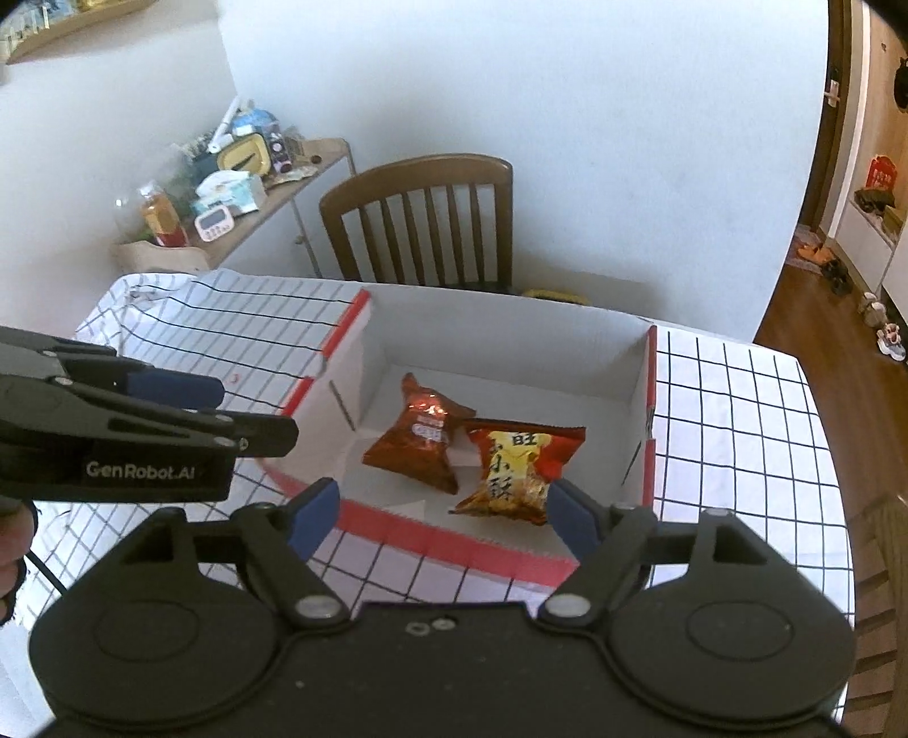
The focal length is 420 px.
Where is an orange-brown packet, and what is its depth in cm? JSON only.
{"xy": [411, 449], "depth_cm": 34.8}
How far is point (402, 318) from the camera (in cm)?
42.7
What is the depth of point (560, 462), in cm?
33.5
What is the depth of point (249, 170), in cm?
91.4
